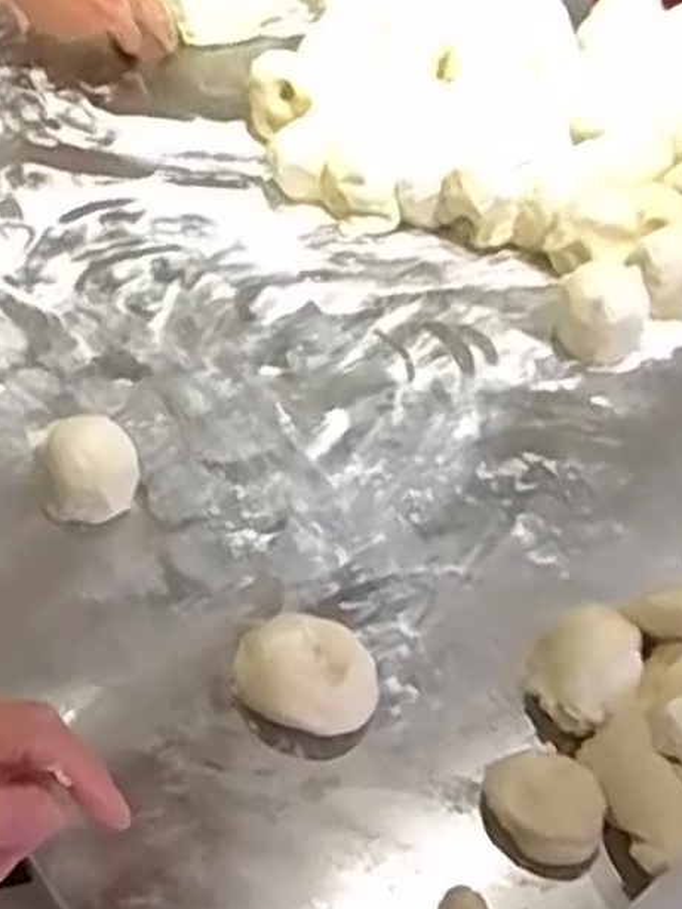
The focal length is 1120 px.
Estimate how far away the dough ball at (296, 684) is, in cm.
55.3
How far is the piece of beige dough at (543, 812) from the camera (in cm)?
51.3
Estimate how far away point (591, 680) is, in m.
0.533
